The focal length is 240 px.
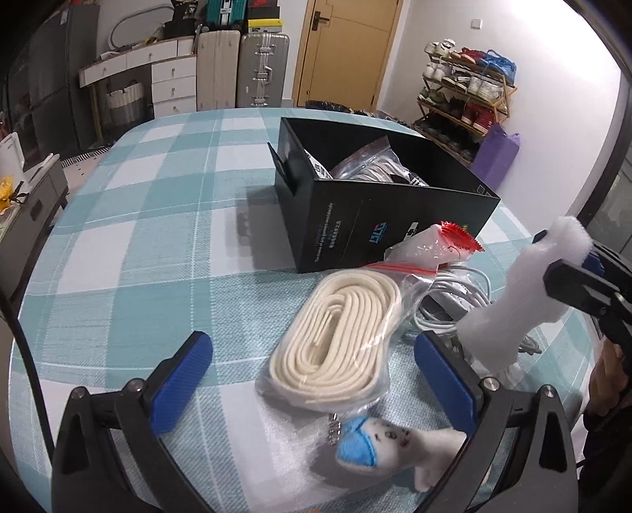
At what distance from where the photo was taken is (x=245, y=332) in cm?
13.4

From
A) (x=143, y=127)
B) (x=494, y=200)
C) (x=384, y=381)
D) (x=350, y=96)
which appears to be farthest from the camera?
(x=350, y=96)

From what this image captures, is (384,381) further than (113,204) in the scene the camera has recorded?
No

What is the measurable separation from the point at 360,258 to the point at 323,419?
11.2cm

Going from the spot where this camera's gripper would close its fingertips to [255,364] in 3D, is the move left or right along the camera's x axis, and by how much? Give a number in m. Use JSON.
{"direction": "left", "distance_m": 0.032}

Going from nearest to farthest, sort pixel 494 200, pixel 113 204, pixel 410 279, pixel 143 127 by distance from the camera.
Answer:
pixel 410 279 → pixel 494 200 → pixel 113 204 → pixel 143 127

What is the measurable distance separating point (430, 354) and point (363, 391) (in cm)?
3.4

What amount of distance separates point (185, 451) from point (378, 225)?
0.573 feet

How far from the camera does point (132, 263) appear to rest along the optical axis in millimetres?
148

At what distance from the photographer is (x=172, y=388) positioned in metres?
0.070

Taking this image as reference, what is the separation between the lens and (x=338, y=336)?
11.2 cm

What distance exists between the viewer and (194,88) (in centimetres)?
124.9

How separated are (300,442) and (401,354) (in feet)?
0.270

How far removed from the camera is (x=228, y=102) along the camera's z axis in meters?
1.430

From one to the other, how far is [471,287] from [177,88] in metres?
1.972

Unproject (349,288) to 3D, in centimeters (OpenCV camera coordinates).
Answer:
(2.0, 1.5, 13.8)

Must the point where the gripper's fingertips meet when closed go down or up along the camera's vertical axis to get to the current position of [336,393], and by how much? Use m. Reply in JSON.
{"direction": "down", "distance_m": 0.020}

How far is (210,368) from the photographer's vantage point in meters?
0.116

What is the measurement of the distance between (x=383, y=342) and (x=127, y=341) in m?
0.148

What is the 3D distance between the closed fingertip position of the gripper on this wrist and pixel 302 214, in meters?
0.064

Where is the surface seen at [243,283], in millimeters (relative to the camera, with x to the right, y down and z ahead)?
(-47, 14, 157)

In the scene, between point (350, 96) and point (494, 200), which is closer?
point (494, 200)

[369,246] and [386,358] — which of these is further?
[369,246]

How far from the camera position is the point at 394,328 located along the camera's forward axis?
0.375ft

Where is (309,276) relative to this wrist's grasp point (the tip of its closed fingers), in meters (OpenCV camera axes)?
(-0.003, -0.025, 0.039)

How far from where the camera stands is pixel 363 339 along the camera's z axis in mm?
107

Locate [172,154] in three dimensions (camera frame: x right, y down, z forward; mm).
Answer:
(-193, -147, 265)
